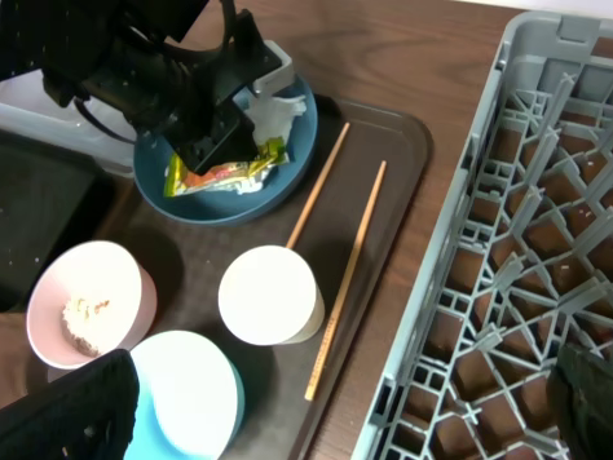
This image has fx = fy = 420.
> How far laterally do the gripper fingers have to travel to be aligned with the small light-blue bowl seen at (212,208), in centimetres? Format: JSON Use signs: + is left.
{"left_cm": 13.4}
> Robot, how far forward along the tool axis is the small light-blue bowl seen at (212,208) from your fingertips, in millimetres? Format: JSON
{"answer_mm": 345}
